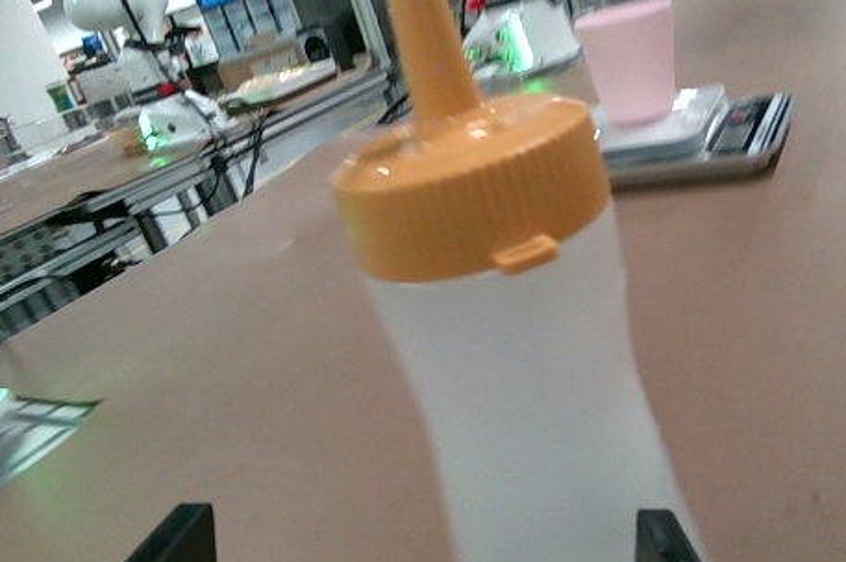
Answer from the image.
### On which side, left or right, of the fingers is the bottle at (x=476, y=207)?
right

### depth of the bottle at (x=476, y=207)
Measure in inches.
5 inches

